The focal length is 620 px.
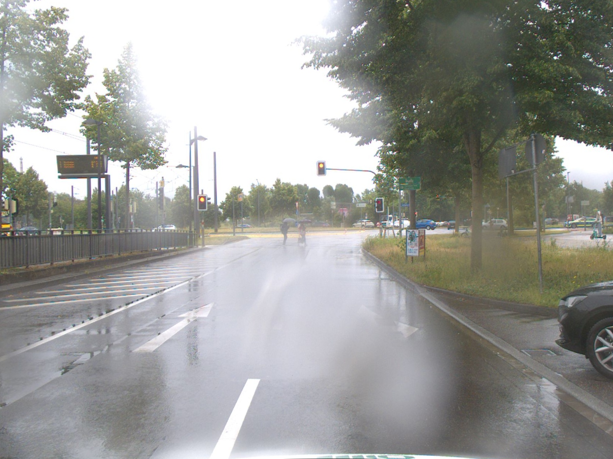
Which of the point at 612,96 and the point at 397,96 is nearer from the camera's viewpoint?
the point at 612,96

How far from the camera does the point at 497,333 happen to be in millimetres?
8586

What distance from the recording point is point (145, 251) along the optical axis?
26.5 metres

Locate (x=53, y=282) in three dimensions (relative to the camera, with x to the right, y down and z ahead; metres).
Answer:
(-6.27, 1.25, 15.66)

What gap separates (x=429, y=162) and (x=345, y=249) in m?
41.6

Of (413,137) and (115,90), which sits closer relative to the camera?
(413,137)

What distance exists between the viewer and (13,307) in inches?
464

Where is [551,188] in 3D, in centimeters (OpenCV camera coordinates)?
(2320, -370, 5758)

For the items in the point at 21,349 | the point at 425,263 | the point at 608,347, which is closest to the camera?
the point at 608,347

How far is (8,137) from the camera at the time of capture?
15607mm

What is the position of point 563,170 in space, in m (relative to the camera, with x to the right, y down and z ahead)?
(23.03, -5.03, 54.56)

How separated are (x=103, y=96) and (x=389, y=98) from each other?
47.2 feet

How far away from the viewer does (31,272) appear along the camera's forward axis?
15695mm

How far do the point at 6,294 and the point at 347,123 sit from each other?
47.9 feet

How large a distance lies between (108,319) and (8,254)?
602 cm

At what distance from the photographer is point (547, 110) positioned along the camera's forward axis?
42.3 feet

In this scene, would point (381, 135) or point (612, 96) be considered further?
point (381, 135)

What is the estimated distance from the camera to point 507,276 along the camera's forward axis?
1415cm

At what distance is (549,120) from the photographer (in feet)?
49.4

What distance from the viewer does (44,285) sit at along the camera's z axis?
603 inches

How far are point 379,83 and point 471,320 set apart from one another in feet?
28.8

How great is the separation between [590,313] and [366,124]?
798 inches

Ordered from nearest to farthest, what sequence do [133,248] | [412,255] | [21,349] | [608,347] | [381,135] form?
1. [608,347]
2. [21,349]
3. [412,255]
4. [381,135]
5. [133,248]
